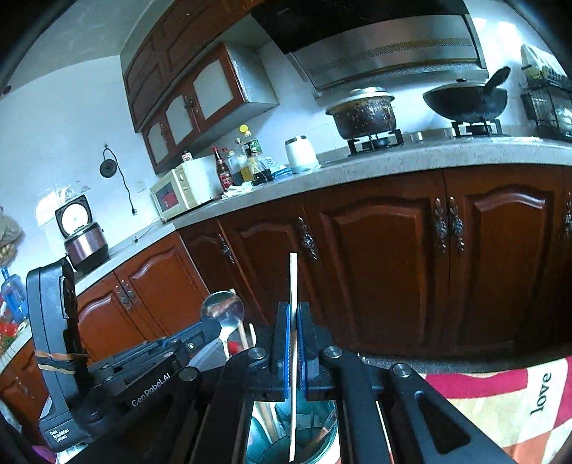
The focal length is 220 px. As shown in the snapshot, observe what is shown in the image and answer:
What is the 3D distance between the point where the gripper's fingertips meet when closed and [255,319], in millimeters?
1049

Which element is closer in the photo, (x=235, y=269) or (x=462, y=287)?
(x=462, y=287)

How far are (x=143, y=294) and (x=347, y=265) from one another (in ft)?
3.128

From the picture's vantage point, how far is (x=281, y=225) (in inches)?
28.25

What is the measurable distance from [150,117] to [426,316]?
1.980 m

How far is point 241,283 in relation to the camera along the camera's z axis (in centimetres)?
100.1

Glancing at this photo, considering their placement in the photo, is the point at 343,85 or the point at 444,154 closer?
the point at 444,154

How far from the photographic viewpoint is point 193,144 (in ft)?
3.769

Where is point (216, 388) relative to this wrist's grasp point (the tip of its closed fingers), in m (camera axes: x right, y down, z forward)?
(-0.025, 0.008, -0.069)

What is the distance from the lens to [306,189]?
0.585m

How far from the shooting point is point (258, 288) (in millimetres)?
960

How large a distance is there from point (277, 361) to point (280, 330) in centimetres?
1.9

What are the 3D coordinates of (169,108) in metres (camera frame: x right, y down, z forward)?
(-0.776, -0.955, 1.058)

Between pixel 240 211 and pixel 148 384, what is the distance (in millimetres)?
735

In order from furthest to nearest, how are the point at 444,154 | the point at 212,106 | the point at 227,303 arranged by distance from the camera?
the point at 212,106
the point at 444,154
the point at 227,303

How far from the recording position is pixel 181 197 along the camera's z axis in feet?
3.982

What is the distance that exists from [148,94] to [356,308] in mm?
1824

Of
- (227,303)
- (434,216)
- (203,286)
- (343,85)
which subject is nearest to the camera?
(227,303)

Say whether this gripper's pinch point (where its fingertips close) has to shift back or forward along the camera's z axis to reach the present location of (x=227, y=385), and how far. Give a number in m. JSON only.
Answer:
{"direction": "back", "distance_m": 0.067}

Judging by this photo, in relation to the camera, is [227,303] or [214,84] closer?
[227,303]

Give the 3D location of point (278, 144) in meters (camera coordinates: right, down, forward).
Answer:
(-0.052, -0.631, 1.164)

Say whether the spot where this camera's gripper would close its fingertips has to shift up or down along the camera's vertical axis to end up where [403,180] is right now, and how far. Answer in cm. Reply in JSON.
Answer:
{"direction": "up", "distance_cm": 21.1}

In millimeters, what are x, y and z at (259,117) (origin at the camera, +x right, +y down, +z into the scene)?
(-171, -812, 1128)

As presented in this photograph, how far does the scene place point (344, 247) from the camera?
2.097ft

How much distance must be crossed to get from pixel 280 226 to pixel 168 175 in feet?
3.117

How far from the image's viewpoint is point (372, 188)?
1.658ft

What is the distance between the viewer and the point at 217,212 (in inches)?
32.73
